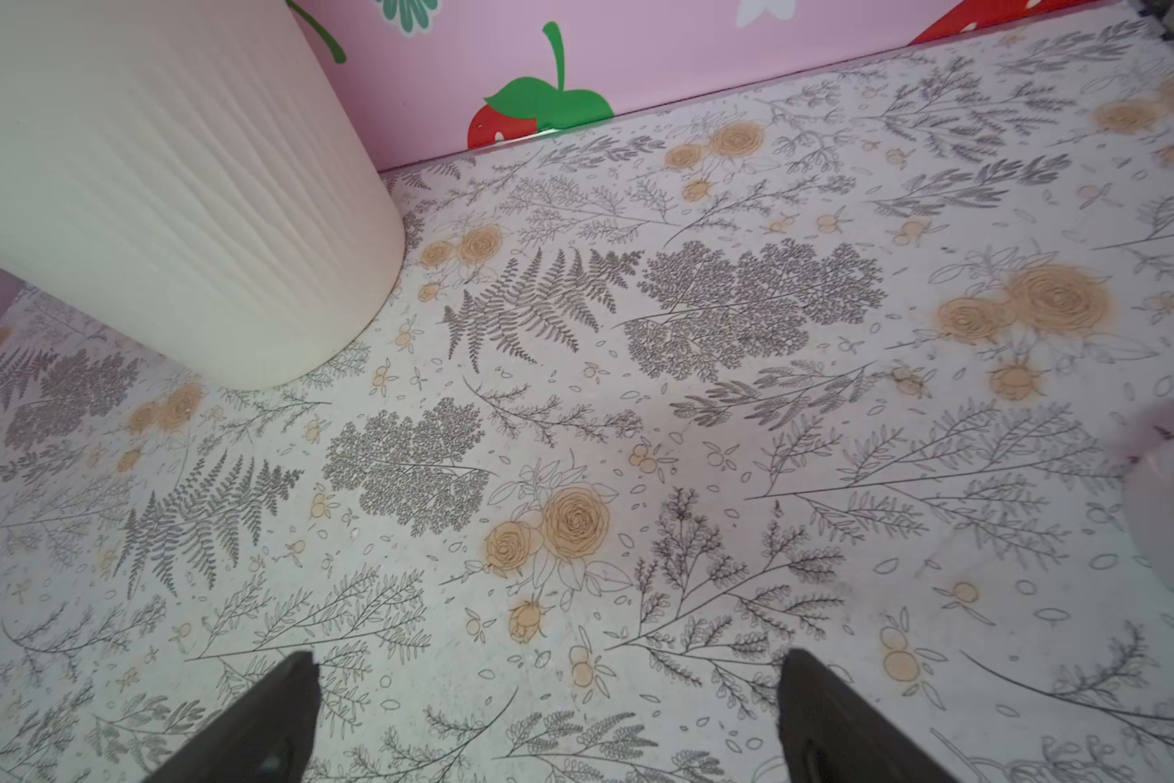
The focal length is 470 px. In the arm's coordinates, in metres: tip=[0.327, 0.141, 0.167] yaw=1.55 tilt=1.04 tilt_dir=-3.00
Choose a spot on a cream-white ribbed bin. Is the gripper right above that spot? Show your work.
Cream-white ribbed bin: pixel (128, 145)
Going straight down, the gripper lands at: (633, 703)
Gap right in the image ≈ -0.201 m
Gap up in the image ≈ 0.220 m
Image right, in the arm's axes = (cos(yaw), sin(yaw)) = (cos(1.55), sin(1.55)) = (0.021, 1.000)
Image up, in the arm's axes = (-sin(yaw), cos(yaw)) = (-1.000, 0.021)
Move = gap right × image right + gap up × image up = -0.201 × (0.021, 1.000) + 0.220 × (-1.000, 0.021) = (-0.224, -0.196) m
Target = tip + move = (0.327, 0.141) + (-0.224, -0.196) = (0.103, -0.055) m
Length of the move = √((-0.224)² + (-0.196)²) = 0.298 m
Lined up (within 0.02 m)? 0.298 ≥ 0.02, so no
